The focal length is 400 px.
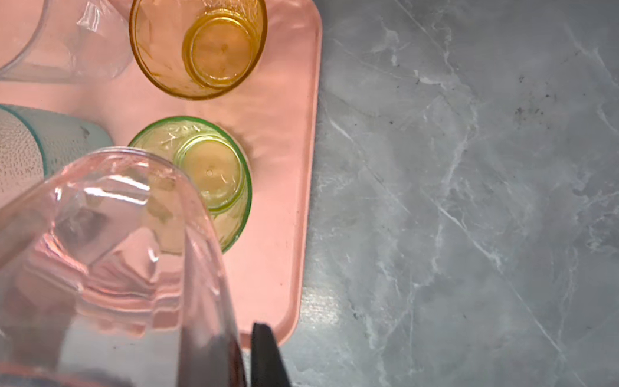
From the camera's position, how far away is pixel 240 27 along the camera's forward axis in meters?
0.298

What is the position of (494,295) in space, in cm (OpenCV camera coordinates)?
(13.3, 6.7, 34.7)

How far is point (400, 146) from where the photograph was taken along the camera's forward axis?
326 mm

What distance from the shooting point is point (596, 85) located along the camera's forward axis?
0.328 meters

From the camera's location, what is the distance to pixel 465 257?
1.120ft

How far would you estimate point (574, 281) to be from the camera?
1.143 feet

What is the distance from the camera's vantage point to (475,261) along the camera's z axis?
34.2 centimetres

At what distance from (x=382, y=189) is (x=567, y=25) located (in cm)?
17.7

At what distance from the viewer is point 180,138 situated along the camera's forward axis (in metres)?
0.310

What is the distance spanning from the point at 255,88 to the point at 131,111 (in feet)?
0.346

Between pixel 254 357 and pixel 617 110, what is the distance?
0.350 m

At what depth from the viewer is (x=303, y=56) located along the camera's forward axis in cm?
30.7

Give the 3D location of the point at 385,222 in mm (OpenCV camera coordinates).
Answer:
(55, 18, 334)

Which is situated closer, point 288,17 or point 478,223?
point 288,17

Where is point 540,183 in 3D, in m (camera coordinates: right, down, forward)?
(0.167, -0.011, 0.336)

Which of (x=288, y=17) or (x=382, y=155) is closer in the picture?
(x=288, y=17)

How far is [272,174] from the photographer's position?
0.320 meters

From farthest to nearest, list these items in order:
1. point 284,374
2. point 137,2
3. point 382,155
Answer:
point 382,155, point 137,2, point 284,374

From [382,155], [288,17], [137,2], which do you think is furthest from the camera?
[382,155]

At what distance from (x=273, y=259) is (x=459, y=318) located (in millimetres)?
145

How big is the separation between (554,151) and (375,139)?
0.129 m

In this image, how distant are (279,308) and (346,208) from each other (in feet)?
0.300

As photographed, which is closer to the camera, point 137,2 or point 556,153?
point 137,2
